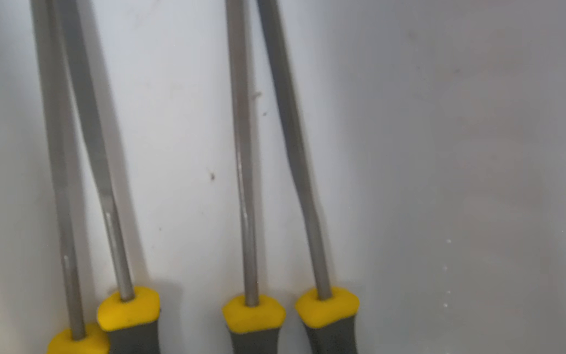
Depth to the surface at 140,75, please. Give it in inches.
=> 3.4 inches
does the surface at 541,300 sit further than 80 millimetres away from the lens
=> yes
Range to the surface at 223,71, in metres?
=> 0.093 metres
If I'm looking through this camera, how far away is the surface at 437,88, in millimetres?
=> 114 millimetres
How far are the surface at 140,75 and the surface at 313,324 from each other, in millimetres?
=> 77 millimetres
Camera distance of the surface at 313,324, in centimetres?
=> 10.5 centimetres
